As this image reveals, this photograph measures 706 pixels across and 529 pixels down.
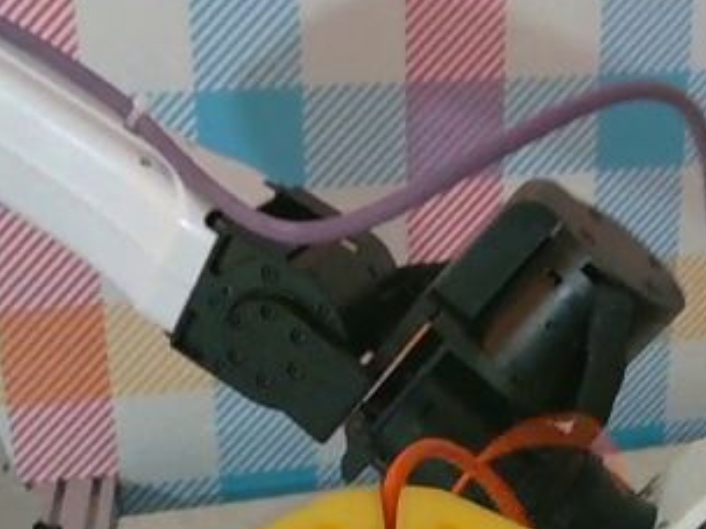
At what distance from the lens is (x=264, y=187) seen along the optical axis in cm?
37.3

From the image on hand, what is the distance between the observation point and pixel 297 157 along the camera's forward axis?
76.1 cm

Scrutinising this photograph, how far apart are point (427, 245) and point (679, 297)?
489 millimetres

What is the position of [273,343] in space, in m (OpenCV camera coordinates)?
(-0.028, 0.028, 0.328)

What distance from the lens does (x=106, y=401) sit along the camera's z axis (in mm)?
801

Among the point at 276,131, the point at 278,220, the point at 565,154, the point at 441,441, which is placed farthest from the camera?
the point at 565,154

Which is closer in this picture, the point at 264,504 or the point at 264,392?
the point at 264,392

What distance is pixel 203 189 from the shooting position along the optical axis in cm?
33.5

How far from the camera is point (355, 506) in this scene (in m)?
0.09

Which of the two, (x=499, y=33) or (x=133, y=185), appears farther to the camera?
(x=499, y=33)

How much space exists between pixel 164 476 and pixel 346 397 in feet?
1.81

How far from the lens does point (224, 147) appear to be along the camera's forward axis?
2.452ft

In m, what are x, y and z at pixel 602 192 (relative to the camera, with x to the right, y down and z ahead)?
(0.226, -0.066, 0.823)

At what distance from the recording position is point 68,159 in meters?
0.34

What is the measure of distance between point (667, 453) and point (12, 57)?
0.68 m

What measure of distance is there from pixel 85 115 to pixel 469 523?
30.3cm

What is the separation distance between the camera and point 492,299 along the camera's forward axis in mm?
318

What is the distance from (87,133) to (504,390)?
0.591ft

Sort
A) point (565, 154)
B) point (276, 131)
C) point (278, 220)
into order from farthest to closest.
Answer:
point (565, 154) → point (276, 131) → point (278, 220)

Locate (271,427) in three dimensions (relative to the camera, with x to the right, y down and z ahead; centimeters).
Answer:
(-7.3, 14.5, 83.6)

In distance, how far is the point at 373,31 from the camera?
0.74m

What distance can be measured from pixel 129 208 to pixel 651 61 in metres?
0.59

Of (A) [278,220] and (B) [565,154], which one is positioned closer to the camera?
(A) [278,220]
